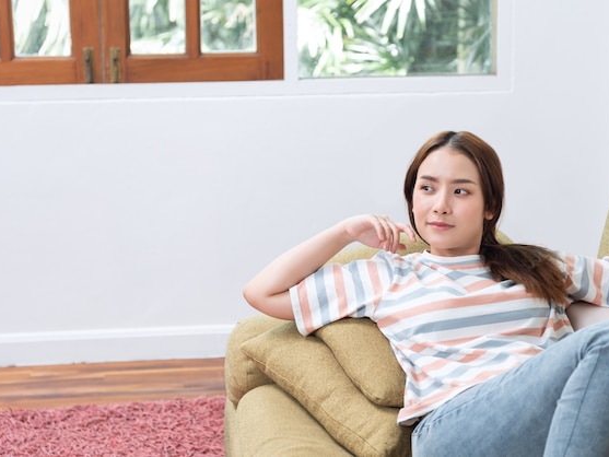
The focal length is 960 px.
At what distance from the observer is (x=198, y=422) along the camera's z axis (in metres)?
2.79

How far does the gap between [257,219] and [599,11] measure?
4.69 feet

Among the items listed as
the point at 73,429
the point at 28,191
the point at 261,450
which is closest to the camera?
the point at 261,450

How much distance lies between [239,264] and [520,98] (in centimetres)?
117

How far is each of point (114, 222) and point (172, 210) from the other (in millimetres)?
208

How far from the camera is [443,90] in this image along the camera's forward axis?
3.47 m

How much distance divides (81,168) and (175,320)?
25.1 inches

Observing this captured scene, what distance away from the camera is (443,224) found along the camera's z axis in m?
1.86

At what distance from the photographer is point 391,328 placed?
1779 mm

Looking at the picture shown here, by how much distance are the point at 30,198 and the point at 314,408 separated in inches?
76.2

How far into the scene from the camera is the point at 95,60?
341 centimetres

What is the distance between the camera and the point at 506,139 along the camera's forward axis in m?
3.46

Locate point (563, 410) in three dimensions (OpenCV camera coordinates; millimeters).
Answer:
(378, 265, 1399)

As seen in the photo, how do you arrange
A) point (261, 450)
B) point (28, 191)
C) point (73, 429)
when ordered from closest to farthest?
point (261, 450) → point (73, 429) → point (28, 191)

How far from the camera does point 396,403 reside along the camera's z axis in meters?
1.72

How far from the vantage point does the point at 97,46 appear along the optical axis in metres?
3.41

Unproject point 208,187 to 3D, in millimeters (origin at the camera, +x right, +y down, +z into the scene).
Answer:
(-341, -145, 3415)

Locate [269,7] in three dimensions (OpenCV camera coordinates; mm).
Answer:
(-124, -788, 3430)

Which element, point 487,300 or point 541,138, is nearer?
point 487,300

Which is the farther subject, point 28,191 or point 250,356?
point 28,191

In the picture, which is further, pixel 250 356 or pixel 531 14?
pixel 531 14

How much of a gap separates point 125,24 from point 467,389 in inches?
87.3

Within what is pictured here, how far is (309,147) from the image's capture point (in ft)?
11.2
